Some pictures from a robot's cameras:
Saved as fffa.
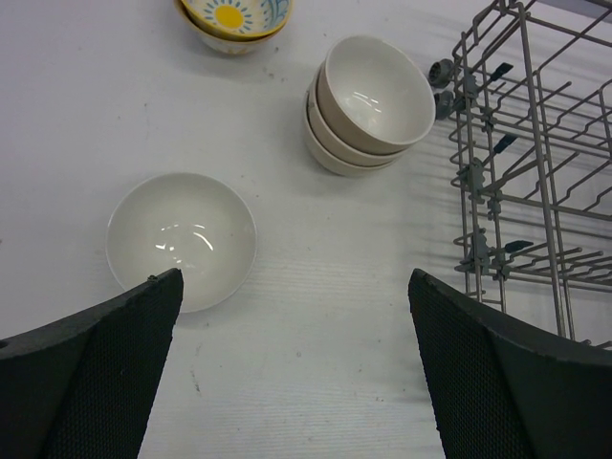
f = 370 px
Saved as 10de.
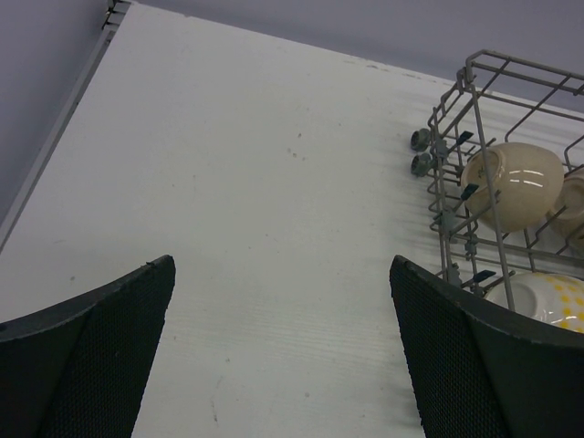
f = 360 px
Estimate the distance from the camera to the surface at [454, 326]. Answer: 9.0 centimeters.
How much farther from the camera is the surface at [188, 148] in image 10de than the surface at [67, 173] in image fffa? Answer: 13.6 centimeters.
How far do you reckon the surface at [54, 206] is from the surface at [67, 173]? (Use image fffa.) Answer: 3.3 centimeters.
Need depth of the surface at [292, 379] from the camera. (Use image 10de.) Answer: 38.2 centimeters.
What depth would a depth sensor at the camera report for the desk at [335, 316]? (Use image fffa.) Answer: 37.7 centimeters.
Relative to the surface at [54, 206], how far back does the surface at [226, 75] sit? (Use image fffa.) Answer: 7.9 centimeters.
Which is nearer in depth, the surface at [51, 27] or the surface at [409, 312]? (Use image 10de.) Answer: The surface at [409, 312].
